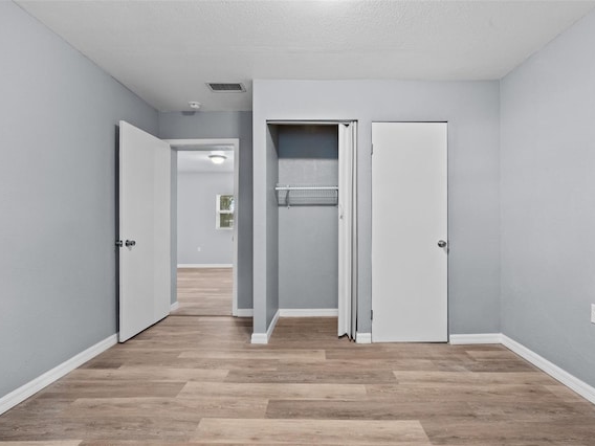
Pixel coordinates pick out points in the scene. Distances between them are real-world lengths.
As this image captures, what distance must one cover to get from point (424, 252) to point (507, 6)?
1917 millimetres

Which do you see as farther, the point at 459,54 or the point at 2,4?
the point at 459,54

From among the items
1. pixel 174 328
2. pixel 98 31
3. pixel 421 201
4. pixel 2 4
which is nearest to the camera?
pixel 2 4

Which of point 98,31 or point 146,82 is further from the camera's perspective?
point 146,82

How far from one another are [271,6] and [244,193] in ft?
7.67

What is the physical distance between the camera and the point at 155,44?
260 cm

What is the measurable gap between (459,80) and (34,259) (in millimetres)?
3665

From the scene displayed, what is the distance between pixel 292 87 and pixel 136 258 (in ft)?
7.26

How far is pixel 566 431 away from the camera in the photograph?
179 centimetres

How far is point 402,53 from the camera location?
267 centimetres

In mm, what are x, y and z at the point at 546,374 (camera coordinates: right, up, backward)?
(1822, -1108, -2466)

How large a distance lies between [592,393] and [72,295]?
3.63 m

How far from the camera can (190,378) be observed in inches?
96.8

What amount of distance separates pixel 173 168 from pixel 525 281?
13.4ft

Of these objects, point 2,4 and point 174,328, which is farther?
point 174,328

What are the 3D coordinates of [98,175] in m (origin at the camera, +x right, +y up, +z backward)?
(-1.72, 0.41, -3.01)

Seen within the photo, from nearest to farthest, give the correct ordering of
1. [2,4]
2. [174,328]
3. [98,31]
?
[2,4], [98,31], [174,328]

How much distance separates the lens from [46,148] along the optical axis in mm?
2404

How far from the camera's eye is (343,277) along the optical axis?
329 centimetres

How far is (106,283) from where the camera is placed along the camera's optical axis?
10.2 ft

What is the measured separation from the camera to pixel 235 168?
4.21 metres

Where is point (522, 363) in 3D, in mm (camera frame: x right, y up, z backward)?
(1762, -1105, -2645)

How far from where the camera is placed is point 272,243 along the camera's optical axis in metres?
3.65
